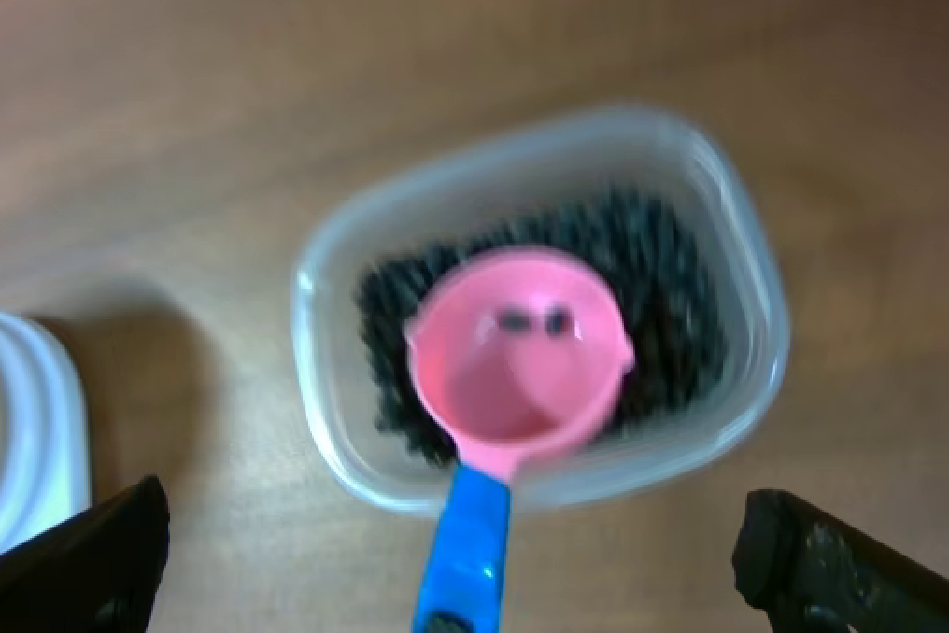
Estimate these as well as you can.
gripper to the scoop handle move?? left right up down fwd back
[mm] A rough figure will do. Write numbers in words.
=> one millimetre right, seventy-six millimetres down, fifty-eight millimetres forward
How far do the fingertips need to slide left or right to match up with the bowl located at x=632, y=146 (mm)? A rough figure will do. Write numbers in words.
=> fifty-six millimetres right
